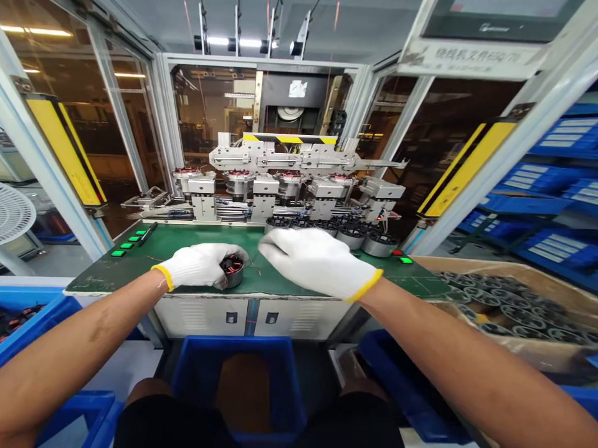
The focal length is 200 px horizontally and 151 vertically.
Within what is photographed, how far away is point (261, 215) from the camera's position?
1.694 feet

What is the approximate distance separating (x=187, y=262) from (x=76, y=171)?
35.6 centimetres

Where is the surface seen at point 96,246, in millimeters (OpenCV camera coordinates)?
(-534, 82, 406)

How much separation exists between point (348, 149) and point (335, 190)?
0.32 m

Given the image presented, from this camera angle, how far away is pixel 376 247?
0.52m

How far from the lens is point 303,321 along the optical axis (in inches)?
33.80

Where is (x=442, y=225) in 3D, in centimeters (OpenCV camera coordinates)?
(34.9, 0.7, 60.1)

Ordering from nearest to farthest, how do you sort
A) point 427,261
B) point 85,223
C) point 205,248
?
1. point 205,248
2. point 85,223
3. point 427,261

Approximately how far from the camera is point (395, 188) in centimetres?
54.7

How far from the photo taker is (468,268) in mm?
706

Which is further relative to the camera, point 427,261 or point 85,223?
point 427,261

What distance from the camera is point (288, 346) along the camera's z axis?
908 millimetres

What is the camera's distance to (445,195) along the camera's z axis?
53.4 cm

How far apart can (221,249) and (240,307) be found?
57.8cm

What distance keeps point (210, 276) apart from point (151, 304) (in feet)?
0.27

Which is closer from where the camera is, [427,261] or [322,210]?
[322,210]

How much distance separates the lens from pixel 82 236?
0.38 metres

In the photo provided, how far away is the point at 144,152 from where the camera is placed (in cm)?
240.2

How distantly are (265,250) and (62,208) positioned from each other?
1.649 feet

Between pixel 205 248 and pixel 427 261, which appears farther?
pixel 427 261

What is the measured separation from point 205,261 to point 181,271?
0.04 meters

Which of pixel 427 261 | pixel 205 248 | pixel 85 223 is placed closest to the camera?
pixel 205 248

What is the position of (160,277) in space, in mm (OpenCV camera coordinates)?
(-171, 89, 209)
